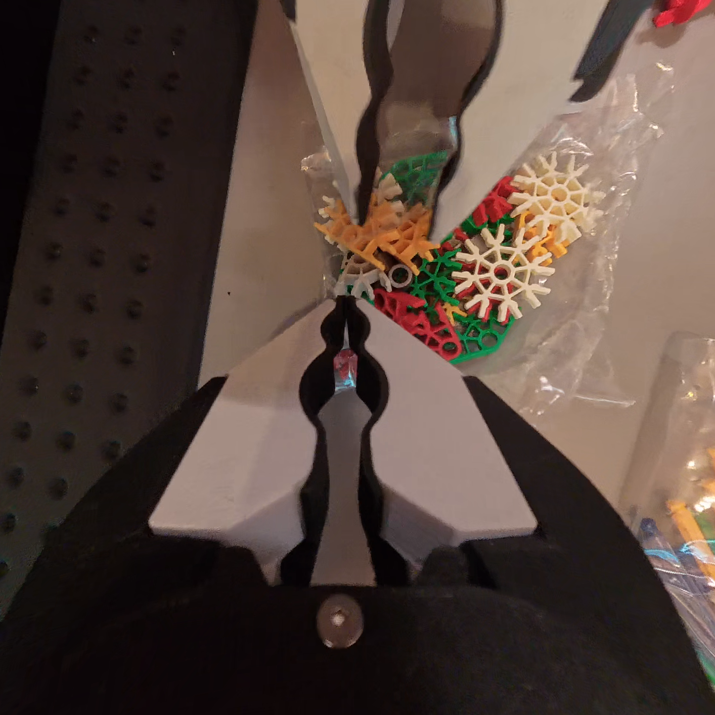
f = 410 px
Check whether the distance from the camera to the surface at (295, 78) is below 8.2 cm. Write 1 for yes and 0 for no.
0
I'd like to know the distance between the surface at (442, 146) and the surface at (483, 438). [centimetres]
15.4 cm
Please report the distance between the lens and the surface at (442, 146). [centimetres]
18.5 cm
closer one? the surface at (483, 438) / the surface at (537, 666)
the surface at (537, 666)
